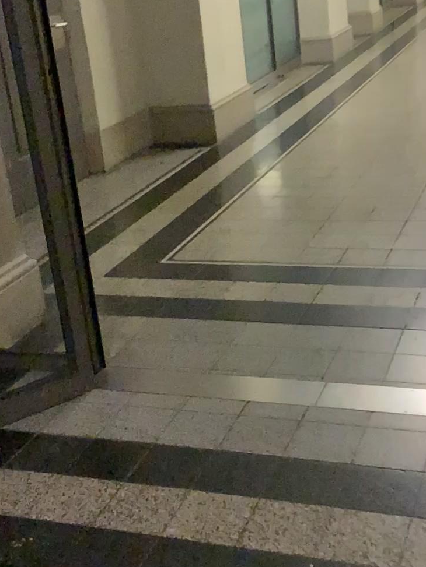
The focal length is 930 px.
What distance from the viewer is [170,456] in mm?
2751

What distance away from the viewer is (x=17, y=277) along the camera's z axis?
366 centimetres

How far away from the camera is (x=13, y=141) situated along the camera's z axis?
11.7 ft

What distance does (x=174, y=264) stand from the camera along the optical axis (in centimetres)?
425

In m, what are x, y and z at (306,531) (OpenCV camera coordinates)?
(0.23, 0.61, 2.36)

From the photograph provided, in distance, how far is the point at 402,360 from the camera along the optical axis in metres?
3.15

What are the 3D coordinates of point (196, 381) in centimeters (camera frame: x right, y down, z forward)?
(-5, 33, 319)

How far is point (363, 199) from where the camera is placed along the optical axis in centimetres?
479

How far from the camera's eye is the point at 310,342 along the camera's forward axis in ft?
11.0

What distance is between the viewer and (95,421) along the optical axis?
300cm

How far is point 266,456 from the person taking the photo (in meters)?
2.70

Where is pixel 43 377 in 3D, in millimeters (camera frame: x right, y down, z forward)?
(-587, 326, 3280)
